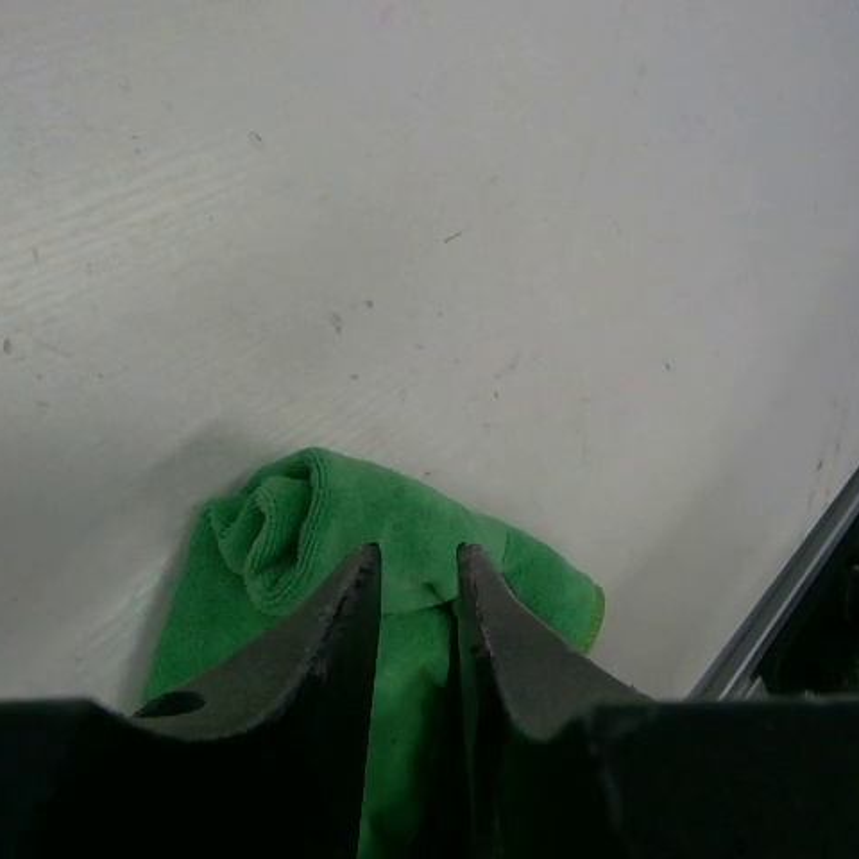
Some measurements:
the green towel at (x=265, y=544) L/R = Left
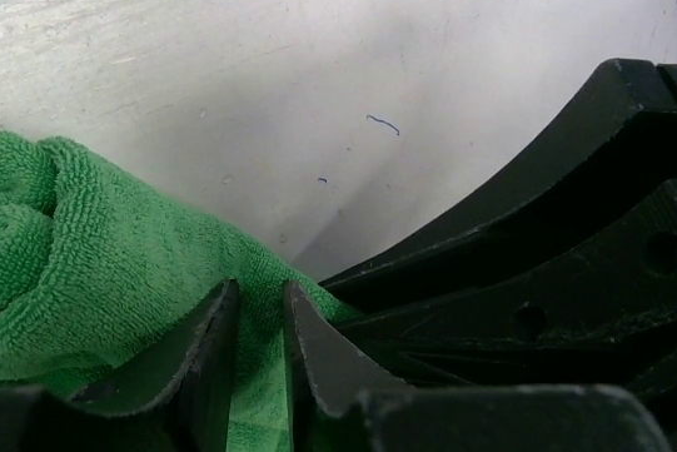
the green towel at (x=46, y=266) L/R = Left
